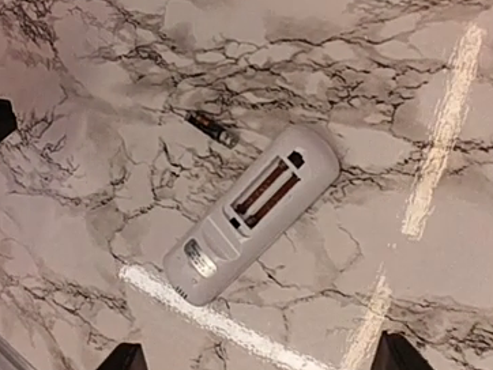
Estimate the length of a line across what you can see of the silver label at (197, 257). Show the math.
Actual span ≈ 2.8 cm
Edges: (185, 243), (213, 275)
Span in pixels = sqrt((213 - 185)^2 + (275 - 243)^2) = 43 px
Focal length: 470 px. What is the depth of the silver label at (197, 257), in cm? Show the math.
Distance from the camera = focal length * actual span / span in pixels = 470 * 2.8 / 43 = 30.6 cm
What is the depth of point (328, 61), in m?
0.31
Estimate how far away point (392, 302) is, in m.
0.27
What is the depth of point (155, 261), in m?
0.34
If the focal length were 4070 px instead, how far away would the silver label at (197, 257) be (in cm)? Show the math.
Distance from the camera = focal length * actual span / span in pixels = 4070 * 2.8 / 43 = 265.0 cm
